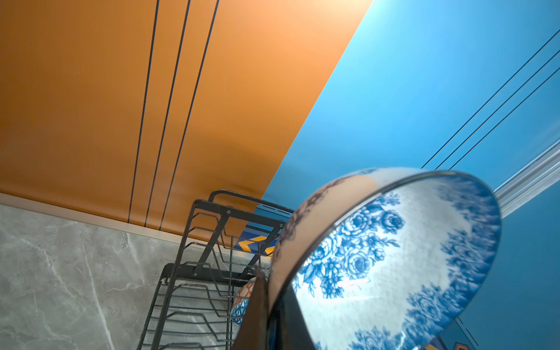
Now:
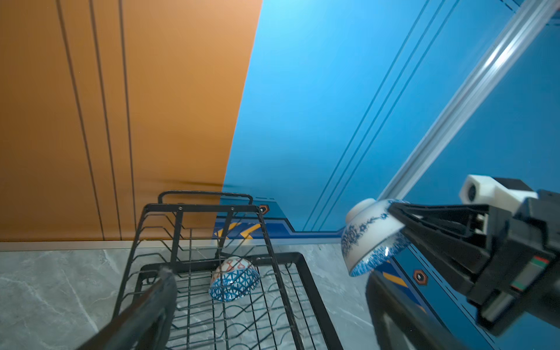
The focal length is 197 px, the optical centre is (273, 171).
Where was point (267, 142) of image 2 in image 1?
[324, 159]
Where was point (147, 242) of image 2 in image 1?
[170, 235]
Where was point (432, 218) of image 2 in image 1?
moved
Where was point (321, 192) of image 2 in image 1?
hidden
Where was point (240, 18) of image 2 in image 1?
[340, 19]
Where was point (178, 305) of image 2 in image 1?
[194, 319]
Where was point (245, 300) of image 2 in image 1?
hidden
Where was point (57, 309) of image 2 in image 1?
[70, 290]
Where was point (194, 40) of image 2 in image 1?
[286, 33]
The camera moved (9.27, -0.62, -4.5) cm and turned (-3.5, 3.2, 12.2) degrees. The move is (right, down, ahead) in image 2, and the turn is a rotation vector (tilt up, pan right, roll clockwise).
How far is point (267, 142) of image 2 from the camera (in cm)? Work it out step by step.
Same point in image 1: (324, 159)
Lens distortion: small
Without the rotation = (324, 159) rotated by (3.5, -3.2, -12.2) degrees = (308, 138)
Parallax in x = 308 − 267 = 41 px
Pixels from centre = 308 − 273 = 35 px
Depth = (focal length × move right − pixels from centre × move ahead) / parallax = (197 × 9.27 − 35 × (-4.5)) / 41 = (1826.19 − (-157.5)) / 41 = 1983.69 / 41 = 48.4 cm
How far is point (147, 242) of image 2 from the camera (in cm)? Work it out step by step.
Same point in image 1: (170, 235)
Lens distortion: small
Without the rotation = (170, 235) rotated by (3.5, -3.2, -12.2) degrees = (173, 245)
Parallax in x = 173 − 147 = 26 px
Pixels from centre = 173 − 273 = -100 px
Depth = (focal length × move right − pixels from centre × move ahead) / parallax = (197 × 9.27 − (-100) × (-4.5)) / 26 = (1826.19 − 450) / 26 = 1376.19 / 26 = 52.9 cm
